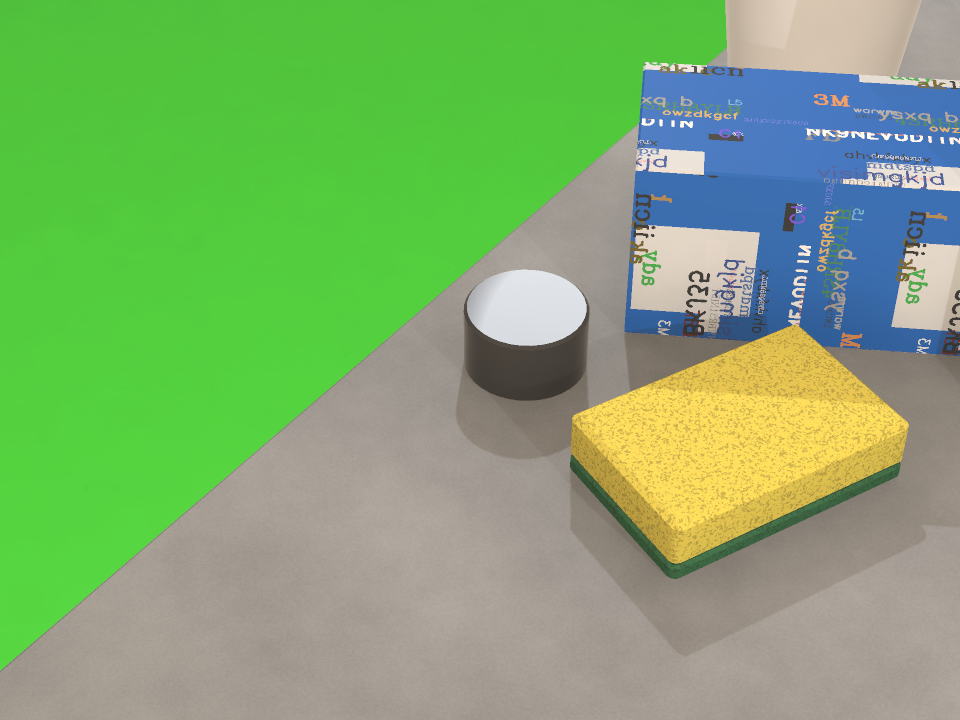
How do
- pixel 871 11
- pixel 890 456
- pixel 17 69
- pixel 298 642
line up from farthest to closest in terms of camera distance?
pixel 17 69, pixel 871 11, pixel 890 456, pixel 298 642

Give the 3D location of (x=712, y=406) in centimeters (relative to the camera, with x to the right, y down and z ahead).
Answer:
(7.5, 1.5, 59.1)

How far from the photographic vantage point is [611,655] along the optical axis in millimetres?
544

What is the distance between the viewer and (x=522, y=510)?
0.589 meters

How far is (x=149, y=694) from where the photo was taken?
533 mm

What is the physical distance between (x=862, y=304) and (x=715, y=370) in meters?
0.067

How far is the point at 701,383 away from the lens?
59.9 centimetres

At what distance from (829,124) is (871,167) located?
0.090 feet

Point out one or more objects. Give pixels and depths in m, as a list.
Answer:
- cylinder [526,335]: 0.616 m

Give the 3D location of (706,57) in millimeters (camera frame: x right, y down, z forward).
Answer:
(314, -419, 2540)

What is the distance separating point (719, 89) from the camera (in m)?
0.645

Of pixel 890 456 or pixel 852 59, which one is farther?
pixel 852 59

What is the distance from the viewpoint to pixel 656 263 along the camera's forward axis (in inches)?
24.93

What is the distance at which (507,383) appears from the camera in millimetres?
623

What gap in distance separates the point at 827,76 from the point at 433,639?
0.252 m

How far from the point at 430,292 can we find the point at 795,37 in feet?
4.818

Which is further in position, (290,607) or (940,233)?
(940,233)

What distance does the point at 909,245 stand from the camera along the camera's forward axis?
0.617 metres
